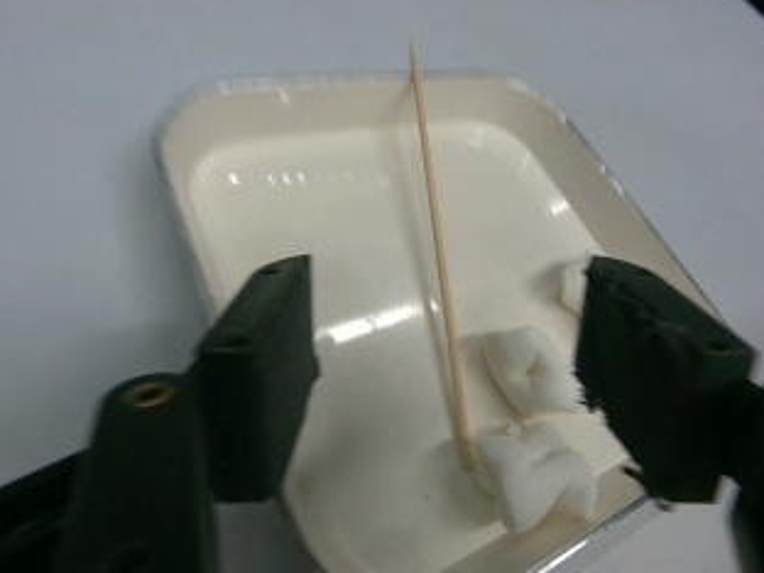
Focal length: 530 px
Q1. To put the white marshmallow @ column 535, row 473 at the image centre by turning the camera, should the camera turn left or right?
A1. right

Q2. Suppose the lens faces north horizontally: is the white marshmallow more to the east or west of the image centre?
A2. east

